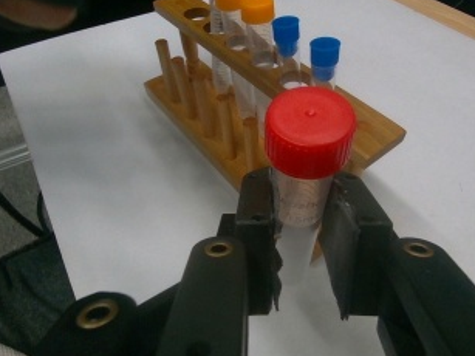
Query: What distance is the red cap at [310, 113] from the camera at, in m? Roughly is fine.
Result: 0.06 metres.
Query: Find the distance between the wooden tube rack at [201, 112] and the camera. (Unit: m) Roughly is fine.
Result: 0.26 metres.
